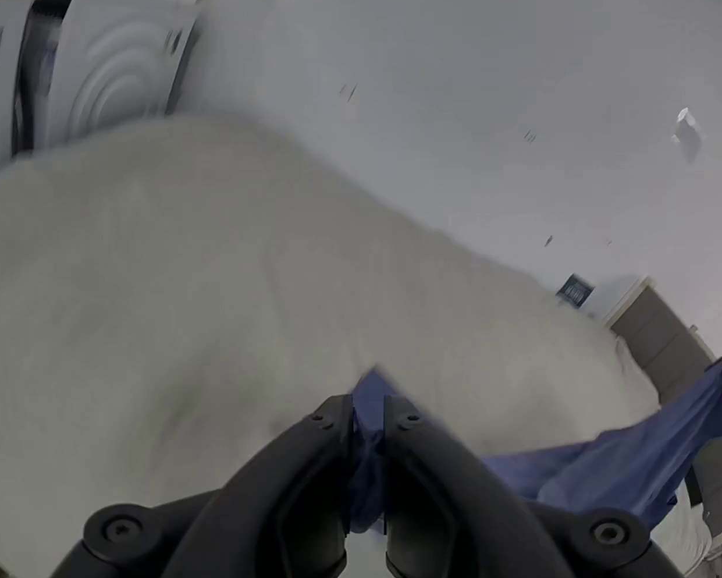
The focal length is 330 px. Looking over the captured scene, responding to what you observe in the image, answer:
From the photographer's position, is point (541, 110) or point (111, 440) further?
point (541, 110)

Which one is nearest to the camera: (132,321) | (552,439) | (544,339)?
(132,321)

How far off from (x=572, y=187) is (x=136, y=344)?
55.75 inches

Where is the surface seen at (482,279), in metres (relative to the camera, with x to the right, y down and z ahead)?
(0.388, -0.027, 1.014)

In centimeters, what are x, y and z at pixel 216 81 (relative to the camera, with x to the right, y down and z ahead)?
(-55.6, -76.4, 100.0)

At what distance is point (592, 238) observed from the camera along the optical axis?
120.0 centimetres

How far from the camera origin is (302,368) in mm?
446

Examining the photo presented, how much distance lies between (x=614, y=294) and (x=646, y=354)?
39.1 centimetres

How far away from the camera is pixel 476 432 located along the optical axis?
50.5cm

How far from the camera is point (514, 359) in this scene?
73.2cm

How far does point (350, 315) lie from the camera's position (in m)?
0.572

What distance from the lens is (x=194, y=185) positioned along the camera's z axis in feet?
1.991

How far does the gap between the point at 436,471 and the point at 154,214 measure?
1.932 feet

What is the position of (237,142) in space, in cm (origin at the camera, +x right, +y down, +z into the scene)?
(-36.5, -41.7, 85.3)

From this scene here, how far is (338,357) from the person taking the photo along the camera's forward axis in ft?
1.611

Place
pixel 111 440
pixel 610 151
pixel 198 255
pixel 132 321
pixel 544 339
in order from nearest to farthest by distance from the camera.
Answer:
1. pixel 111 440
2. pixel 132 321
3. pixel 198 255
4. pixel 544 339
5. pixel 610 151

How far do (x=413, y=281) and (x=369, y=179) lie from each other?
562 mm

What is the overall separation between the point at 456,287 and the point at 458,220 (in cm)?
46.3

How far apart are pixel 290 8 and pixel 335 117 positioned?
0.441 metres

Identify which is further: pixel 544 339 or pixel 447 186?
pixel 447 186

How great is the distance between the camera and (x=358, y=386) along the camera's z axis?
463 mm

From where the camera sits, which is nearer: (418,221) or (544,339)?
(544,339)

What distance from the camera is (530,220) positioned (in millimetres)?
1191
